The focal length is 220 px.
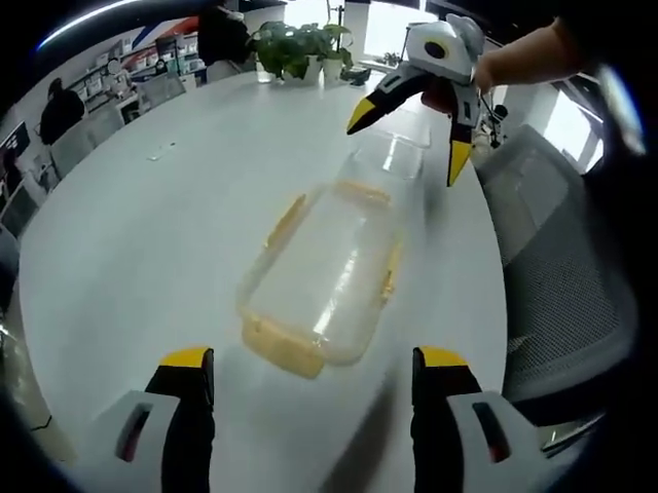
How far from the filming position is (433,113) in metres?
0.595

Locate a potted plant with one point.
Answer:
[294,47]

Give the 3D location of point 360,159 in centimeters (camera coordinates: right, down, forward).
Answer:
(5.6, -13.5, 30.6)

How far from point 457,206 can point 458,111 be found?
14.0cm

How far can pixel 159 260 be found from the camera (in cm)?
17.9

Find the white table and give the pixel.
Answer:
[135,226]

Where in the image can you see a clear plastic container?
(324, 272)

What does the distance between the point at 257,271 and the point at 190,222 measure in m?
0.109

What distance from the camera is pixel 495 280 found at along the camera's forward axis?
0.626 ft

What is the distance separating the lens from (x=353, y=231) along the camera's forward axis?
0.216 m

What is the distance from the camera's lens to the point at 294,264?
18.9 cm

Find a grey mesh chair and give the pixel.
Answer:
(555, 258)

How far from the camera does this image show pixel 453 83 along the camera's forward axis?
158 mm

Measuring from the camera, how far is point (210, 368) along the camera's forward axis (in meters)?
0.087

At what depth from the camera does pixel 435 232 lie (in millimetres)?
227

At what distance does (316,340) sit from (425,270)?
12.2 centimetres

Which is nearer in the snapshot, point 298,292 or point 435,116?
point 298,292

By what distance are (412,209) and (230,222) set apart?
210 mm

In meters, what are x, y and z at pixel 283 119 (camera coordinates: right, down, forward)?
(-0.084, -0.272, 0.394)

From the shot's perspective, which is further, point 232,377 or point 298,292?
point 298,292

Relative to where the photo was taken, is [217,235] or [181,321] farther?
[217,235]
